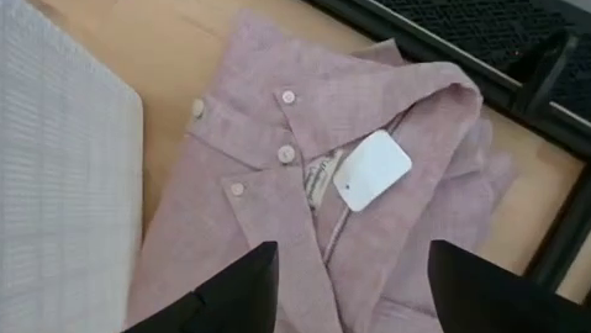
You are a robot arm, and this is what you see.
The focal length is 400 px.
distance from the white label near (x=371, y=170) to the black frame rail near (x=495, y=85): 15 cm
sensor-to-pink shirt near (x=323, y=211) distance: 27 cm
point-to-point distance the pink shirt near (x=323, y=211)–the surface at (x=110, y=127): 15 cm
